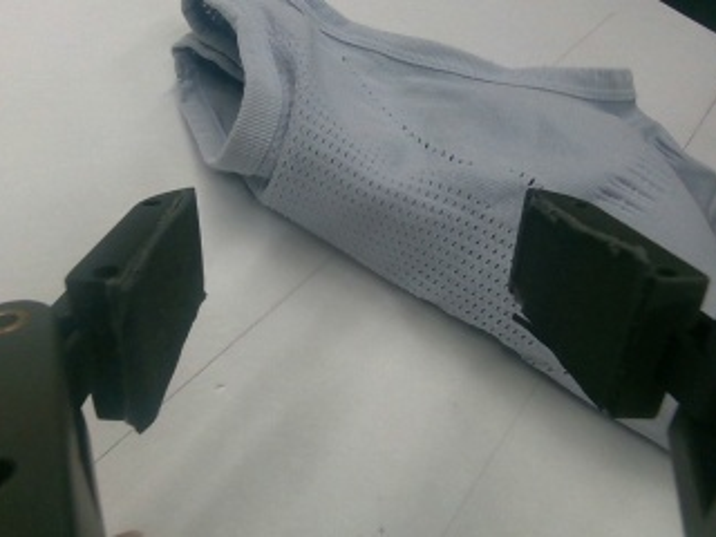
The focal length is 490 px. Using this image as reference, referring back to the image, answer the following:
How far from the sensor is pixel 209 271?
183 millimetres

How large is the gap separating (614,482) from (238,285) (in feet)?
0.516

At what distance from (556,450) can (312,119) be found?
0.152 metres

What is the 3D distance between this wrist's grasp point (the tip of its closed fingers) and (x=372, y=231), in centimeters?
8.2

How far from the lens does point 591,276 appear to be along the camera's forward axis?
9.1 cm

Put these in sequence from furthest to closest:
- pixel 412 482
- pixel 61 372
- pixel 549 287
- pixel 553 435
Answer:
1. pixel 553 435
2. pixel 412 482
3. pixel 549 287
4. pixel 61 372

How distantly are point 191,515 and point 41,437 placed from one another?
0.105 m

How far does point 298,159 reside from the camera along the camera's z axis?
18.0cm

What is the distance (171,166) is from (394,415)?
0.448 ft

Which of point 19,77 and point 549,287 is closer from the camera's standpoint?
point 549,287

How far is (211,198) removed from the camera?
0.201 m

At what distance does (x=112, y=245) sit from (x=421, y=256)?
126mm

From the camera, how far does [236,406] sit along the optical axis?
160 millimetres

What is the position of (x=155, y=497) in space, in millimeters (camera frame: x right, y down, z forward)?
(-60, 68, 140)

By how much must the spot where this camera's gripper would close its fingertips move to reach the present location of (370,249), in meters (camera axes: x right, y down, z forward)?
(0.007, -0.003, 0.086)

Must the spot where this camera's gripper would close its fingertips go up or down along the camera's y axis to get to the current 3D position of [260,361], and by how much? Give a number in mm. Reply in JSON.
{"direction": "down", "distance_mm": 38}

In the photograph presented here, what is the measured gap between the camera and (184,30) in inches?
9.83

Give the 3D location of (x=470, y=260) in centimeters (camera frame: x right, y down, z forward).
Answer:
(4.2, -0.3, 18.4)

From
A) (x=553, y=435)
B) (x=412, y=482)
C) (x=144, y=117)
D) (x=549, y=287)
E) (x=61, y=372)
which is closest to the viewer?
(x=61, y=372)

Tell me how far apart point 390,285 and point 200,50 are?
0.134 m

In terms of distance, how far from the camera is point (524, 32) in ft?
1.085

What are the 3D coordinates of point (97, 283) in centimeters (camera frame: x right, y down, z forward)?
(-4.0, 0.2, 7.1)

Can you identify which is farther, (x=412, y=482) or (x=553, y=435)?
(x=553, y=435)

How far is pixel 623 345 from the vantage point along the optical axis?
0.276 feet

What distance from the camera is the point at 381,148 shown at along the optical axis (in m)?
0.186

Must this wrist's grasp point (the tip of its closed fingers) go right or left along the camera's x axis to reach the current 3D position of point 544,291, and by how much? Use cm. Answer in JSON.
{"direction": "right", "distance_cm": 4.1}
